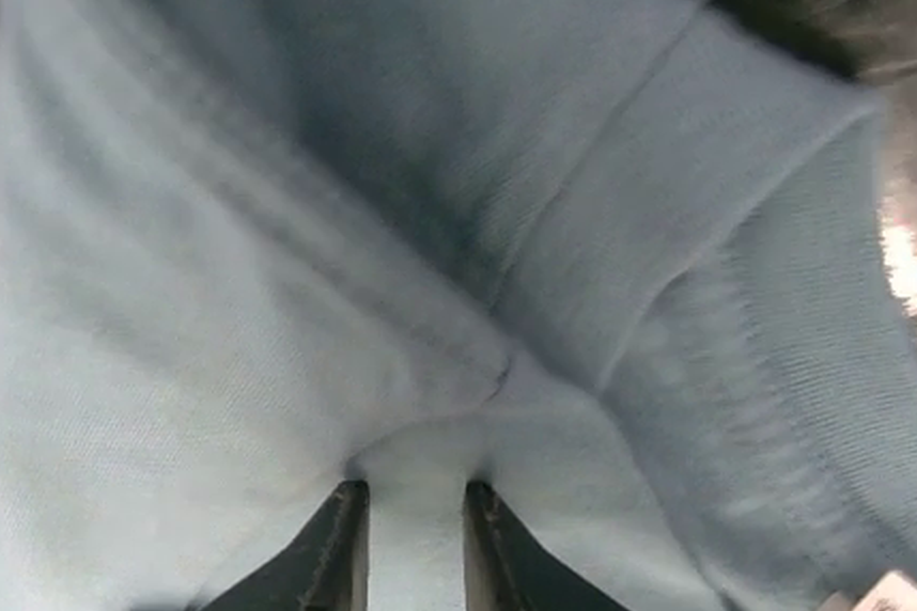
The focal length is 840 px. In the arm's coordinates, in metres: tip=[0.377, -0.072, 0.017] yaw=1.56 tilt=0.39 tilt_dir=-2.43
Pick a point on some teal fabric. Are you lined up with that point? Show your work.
Teal fabric: pixel (394, 191)
Where the gripper would land: (413, 502)
Gap right in the picture ≈ -0.003 m
Gap up in the picture ≈ 0.056 m
Picture right, in the arm's axes = (cos(yaw), sin(yaw)) = (cos(1.56), sin(1.56)) = (0.011, 1.000)
Picture up, in the arm's axes = (-sin(yaw), cos(yaw)) = (-1.000, 0.011)
Move = gap right · picture right + gap up · picture up = -0.003 · (0.011, 1.000) + 0.056 · (-1.000, 0.011) = (-0.056, -0.002) m
New position = tip + move = (0.377, -0.072) + (-0.056, -0.002) = (0.321, -0.074) m
Length of the move = √((-0.056)² + (-0.002)²) = 0.056 m
Lined up (within 0.02 m)? 0.056 ≥ 0.02, so no
